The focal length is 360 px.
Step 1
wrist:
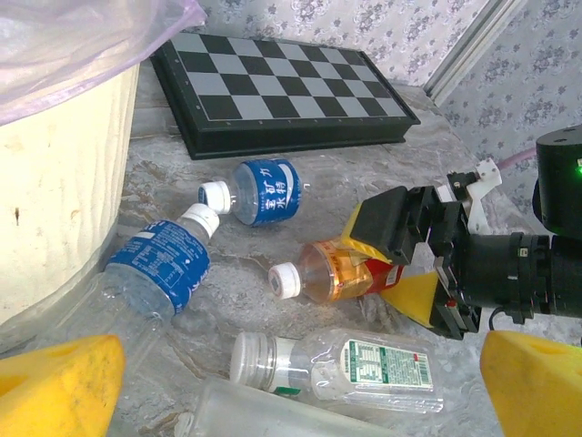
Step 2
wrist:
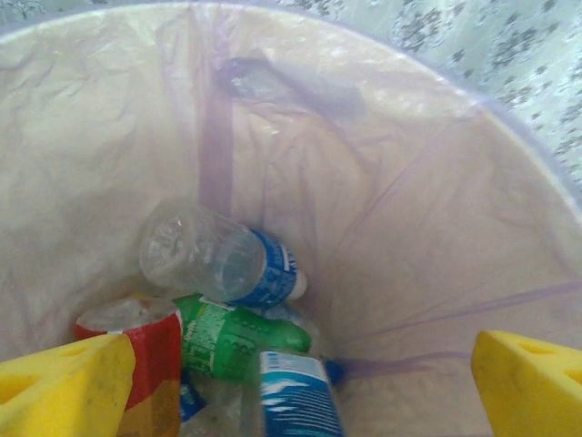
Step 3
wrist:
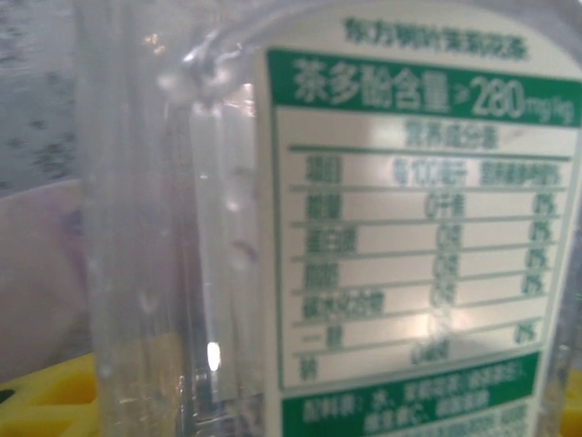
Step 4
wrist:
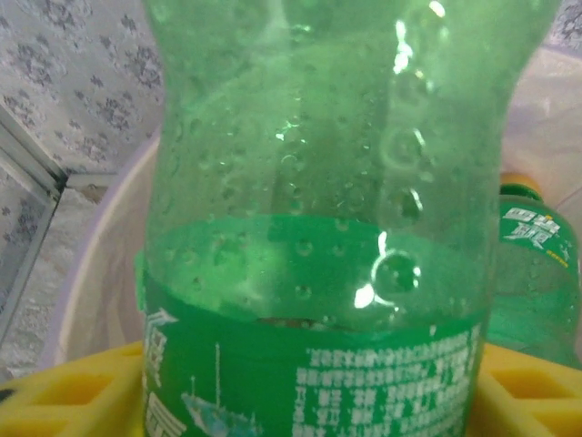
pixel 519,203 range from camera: 0.169 meters
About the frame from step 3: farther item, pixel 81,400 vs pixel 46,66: pixel 46,66
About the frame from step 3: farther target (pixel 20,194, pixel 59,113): pixel 59,113
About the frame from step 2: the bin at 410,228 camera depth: 0.222 meters
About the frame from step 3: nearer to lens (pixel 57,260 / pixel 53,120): pixel 57,260
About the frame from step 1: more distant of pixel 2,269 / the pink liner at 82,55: pixel 2,269
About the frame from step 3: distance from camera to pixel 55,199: 0.266 meters
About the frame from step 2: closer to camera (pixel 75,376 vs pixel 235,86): pixel 75,376
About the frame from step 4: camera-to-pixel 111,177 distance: 0.498 meters
